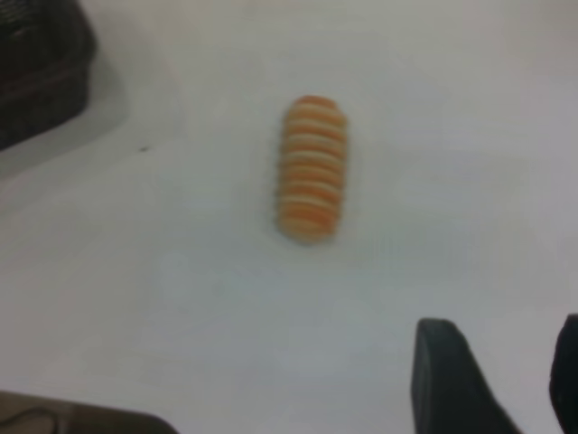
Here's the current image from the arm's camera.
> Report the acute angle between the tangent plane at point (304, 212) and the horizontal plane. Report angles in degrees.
17
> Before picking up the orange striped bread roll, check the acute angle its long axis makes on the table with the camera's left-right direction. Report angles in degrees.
84
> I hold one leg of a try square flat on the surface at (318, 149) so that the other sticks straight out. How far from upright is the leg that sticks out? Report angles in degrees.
9
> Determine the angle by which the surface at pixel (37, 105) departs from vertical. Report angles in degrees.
14
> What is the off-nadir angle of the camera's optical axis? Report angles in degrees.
28
